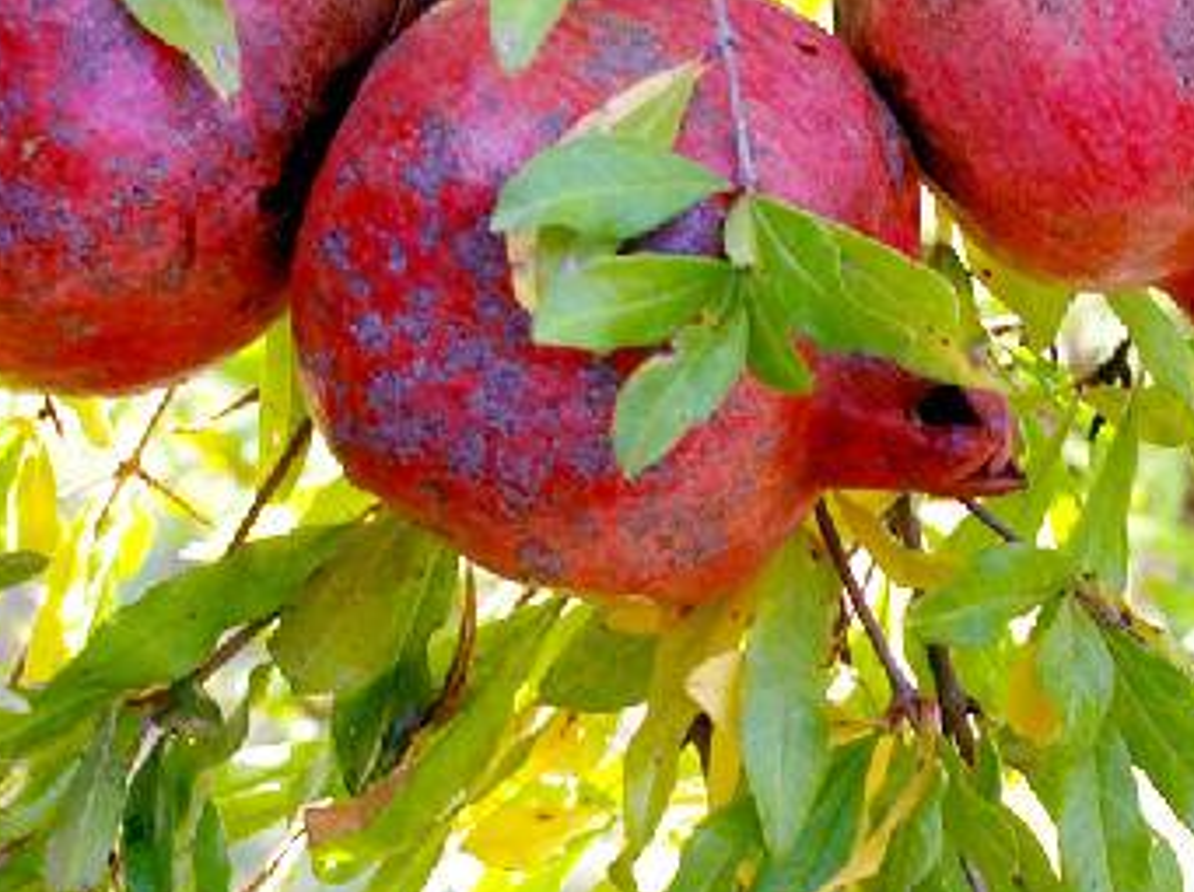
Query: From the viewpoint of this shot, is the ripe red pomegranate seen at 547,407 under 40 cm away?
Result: No
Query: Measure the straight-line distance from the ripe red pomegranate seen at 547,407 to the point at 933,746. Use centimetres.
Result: Just about 13.5 cm.
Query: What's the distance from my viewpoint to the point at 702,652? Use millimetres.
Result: It's roughly 718 mm from the lens.
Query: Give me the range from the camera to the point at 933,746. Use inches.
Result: About 29.2 in from the camera.
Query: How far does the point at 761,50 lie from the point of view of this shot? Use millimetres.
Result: I'd estimate 651 mm.
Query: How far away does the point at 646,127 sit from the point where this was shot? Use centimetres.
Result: Approximately 62.6 cm.
